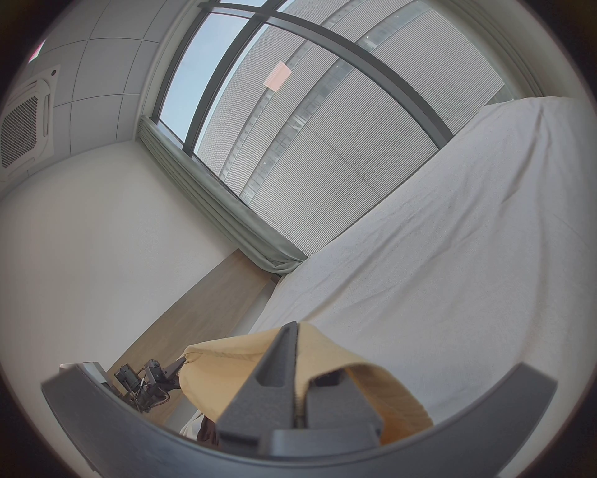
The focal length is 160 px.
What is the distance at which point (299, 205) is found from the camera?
1231mm

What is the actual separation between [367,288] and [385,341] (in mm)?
185

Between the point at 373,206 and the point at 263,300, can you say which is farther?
the point at 263,300

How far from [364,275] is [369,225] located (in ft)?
1.202

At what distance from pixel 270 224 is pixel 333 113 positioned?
3.225 feet

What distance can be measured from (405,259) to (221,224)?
1.344 metres

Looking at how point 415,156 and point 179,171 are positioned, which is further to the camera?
point 179,171

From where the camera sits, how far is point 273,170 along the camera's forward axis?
117.5 centimetres

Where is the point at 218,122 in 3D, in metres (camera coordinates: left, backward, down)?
(0.698, -1.126, -1.024)

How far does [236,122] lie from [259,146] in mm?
309

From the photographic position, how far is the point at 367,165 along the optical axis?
0.954 metres

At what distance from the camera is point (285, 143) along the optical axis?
1056 millimetres

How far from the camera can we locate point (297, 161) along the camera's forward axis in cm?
108.9

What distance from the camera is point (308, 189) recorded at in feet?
3.797

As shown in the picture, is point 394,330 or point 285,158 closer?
point 394,330

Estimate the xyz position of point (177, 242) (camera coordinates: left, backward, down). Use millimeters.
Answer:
(960, -1099, 24)

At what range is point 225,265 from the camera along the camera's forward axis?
3.970ft

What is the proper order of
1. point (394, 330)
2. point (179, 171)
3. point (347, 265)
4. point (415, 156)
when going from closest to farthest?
point (394, 330), point (347, 265), point (415, 156), point (179, 171)

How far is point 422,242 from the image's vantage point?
0.361 meters

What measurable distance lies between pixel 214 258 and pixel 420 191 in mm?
1407

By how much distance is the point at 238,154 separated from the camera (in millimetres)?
1212

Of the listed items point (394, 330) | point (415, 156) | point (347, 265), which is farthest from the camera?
point (415, 156)

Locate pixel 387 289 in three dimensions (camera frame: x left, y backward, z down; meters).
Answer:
(-0.220, -0.358, 0.124)
